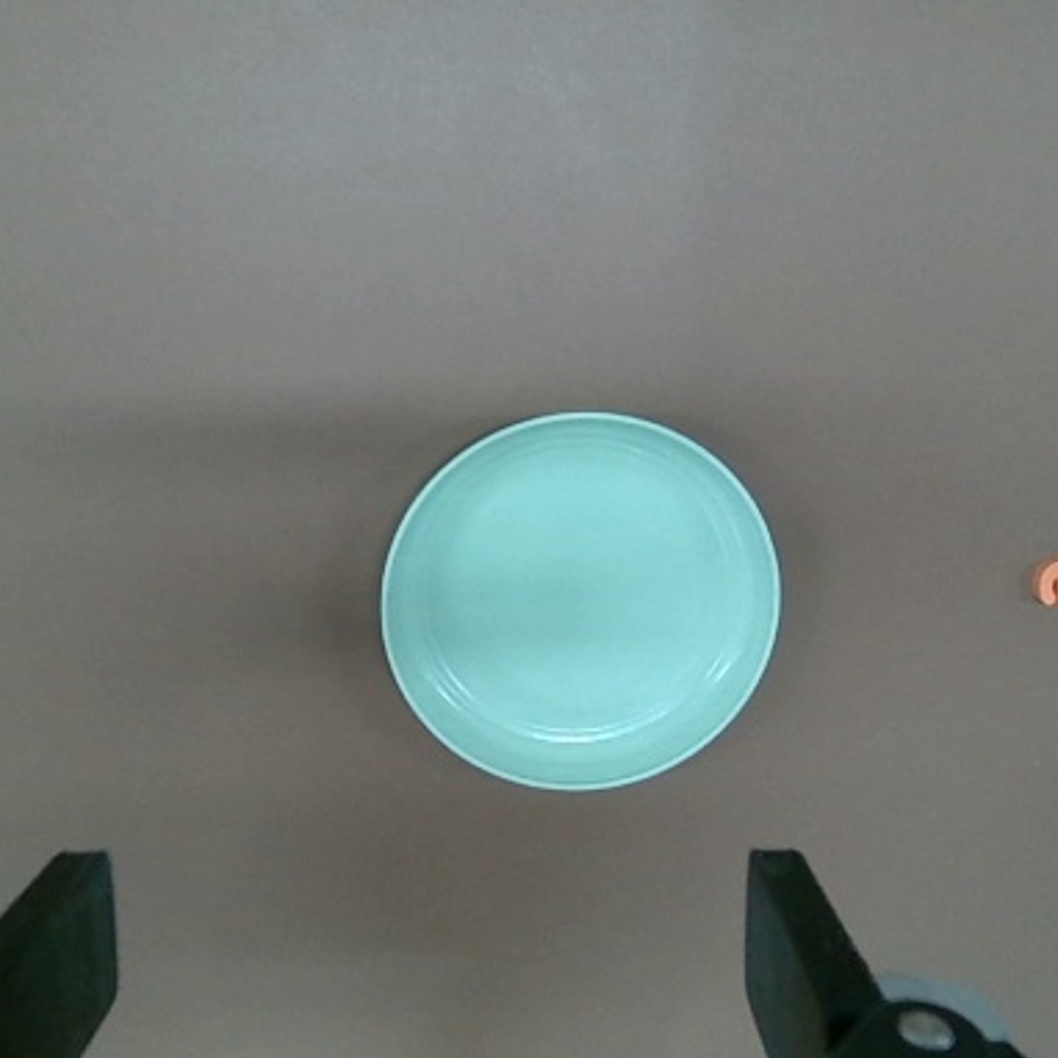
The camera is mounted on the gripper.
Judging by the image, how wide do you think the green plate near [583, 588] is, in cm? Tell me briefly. It's about 20 cm across.
